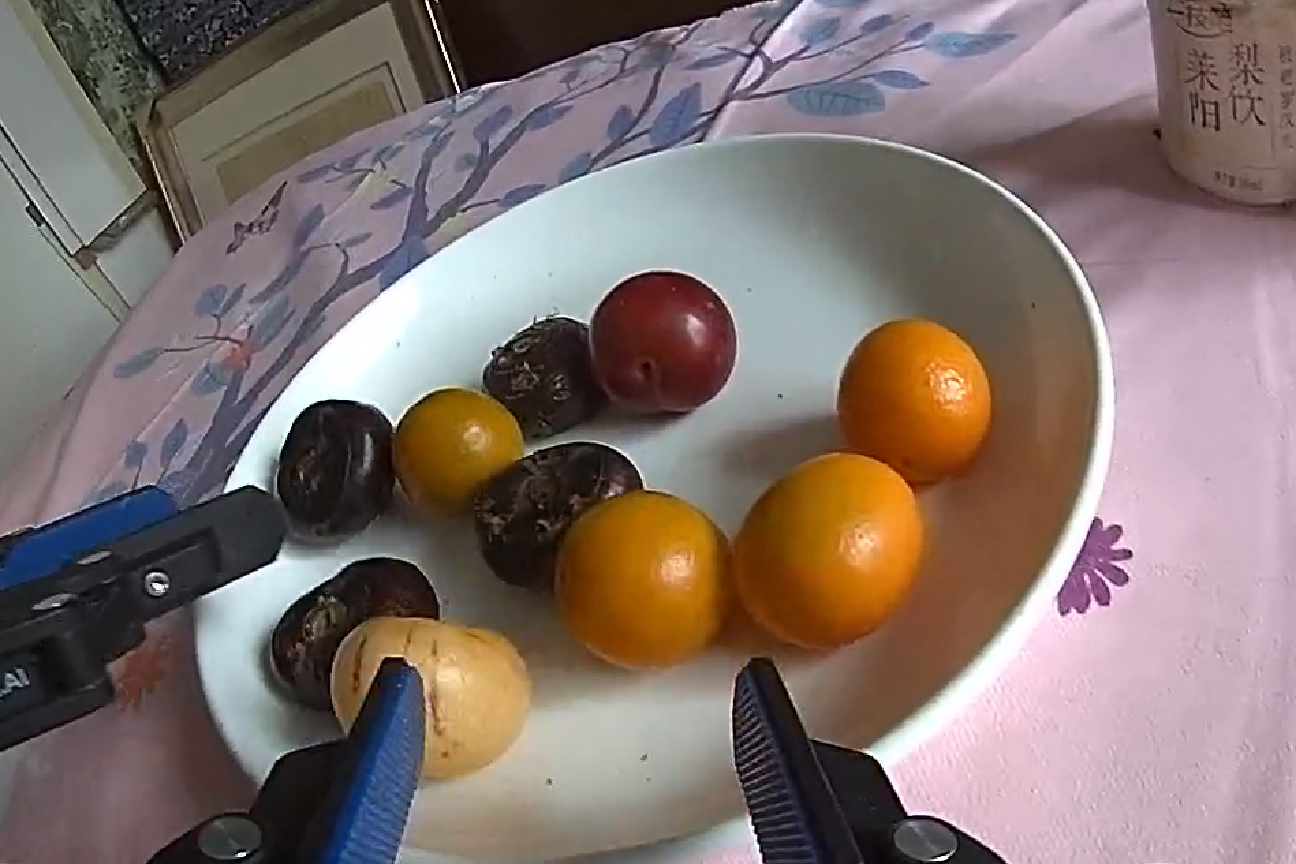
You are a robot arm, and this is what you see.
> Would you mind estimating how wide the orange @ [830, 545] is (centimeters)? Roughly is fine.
~4 centimeters
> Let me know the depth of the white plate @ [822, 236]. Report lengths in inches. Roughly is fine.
~10 inches
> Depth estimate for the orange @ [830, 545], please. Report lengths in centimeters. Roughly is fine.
~15 centimeters
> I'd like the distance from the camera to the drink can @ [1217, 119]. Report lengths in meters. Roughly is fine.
~0.19 meters
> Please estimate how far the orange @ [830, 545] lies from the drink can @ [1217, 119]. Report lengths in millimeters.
~197 millimeters
